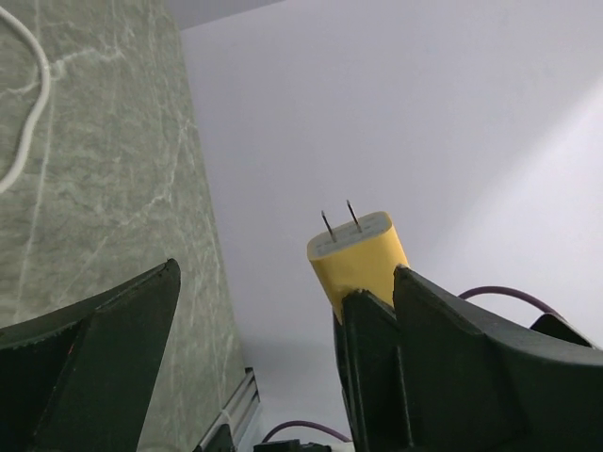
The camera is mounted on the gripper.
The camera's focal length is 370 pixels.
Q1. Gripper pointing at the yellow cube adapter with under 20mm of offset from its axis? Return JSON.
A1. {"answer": false}

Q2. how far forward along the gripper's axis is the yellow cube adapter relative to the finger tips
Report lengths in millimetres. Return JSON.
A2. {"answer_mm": 13}

